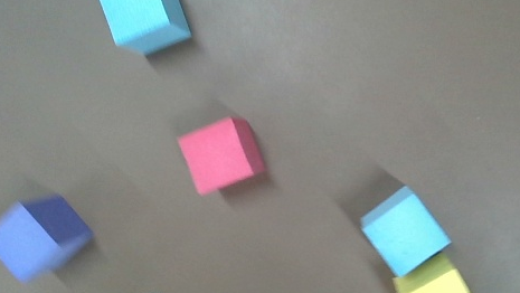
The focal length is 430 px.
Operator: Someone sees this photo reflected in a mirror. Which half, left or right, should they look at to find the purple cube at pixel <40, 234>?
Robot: Right.
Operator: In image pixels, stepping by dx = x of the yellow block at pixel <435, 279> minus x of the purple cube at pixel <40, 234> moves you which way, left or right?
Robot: Right.
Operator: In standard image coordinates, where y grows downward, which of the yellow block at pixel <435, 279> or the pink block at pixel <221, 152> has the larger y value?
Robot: The yellow block.
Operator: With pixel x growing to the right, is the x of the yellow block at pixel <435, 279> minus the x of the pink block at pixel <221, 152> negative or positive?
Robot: Positive.
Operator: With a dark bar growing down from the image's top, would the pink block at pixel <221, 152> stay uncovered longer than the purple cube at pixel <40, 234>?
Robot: No.
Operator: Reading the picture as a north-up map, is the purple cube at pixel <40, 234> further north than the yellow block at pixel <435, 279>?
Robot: Yes.
